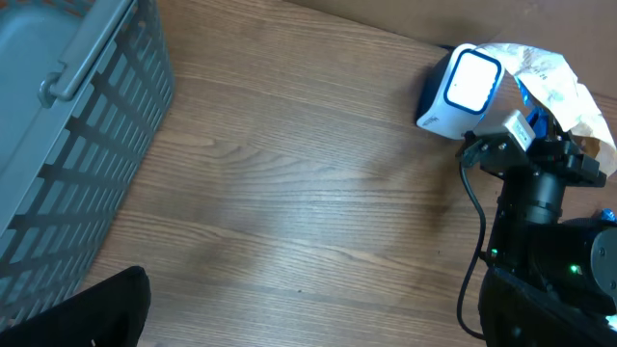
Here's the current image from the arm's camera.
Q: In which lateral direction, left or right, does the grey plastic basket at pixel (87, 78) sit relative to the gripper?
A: left
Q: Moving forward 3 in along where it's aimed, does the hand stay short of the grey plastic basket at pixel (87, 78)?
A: yes
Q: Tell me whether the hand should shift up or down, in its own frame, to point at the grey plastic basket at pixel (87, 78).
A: up
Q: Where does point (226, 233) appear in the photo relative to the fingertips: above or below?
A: above
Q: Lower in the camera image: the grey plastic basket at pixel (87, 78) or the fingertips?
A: the fingertips
